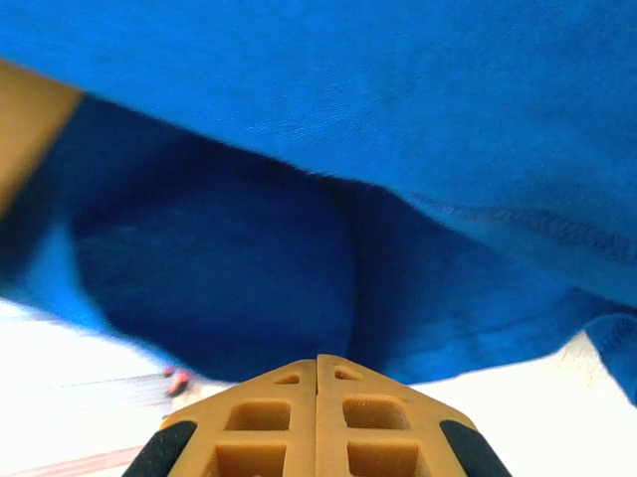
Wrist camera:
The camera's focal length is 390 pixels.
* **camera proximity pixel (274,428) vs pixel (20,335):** Pixel (274,428).
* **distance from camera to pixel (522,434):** 17.1 cm.
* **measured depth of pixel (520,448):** 17.1 cm.
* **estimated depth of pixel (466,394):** 19.5 cm.
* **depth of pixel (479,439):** 5.9 cm.
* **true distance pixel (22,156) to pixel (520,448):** 20.6 cm.
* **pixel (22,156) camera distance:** 7.4 cm.
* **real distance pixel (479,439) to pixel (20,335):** 71.4 cm.
